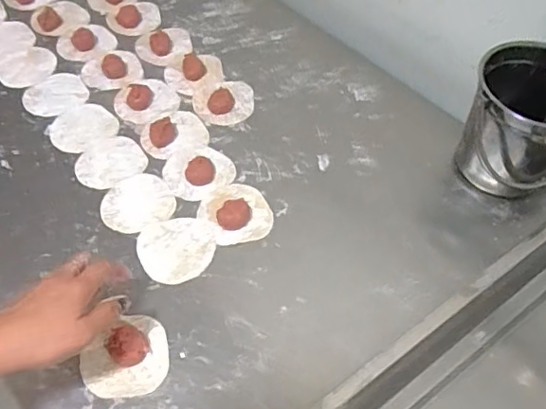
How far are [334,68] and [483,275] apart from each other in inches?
14.78

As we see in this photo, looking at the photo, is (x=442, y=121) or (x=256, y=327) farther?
(x=442, y=121)

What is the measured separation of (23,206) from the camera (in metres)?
0.625

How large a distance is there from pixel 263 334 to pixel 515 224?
1.036ft

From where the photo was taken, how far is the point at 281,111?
0.723 m

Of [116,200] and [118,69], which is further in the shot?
[118,69]

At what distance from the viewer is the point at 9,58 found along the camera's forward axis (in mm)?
776

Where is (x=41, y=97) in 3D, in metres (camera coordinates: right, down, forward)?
(-0.315, -0.146, 0.731)

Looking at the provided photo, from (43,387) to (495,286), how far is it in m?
0.440

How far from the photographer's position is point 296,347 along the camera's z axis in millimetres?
530

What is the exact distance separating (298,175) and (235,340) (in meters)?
0.221

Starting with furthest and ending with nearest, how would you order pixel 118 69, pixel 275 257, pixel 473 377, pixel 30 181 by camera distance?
pixel 118 69 > pixel 30 181 > pixel 275 257 > pixel 473 377

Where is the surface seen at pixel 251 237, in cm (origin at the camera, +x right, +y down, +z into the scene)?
(-2.4, 3.6, 59.8)

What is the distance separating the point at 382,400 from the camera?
49.6 cm

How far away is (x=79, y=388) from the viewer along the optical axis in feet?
1.635

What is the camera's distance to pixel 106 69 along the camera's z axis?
0.760 meters

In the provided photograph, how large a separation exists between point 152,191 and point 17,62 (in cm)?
32.4

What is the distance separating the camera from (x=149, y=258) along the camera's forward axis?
583mm

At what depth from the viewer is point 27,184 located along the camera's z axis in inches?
25.45

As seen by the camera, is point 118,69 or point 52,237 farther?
point 118,69

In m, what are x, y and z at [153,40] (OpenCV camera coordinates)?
(-0.172, -0.236, 0.772)

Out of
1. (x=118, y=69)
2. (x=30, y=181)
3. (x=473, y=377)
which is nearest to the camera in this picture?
(x=473, y=377)

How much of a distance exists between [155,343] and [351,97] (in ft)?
1.364
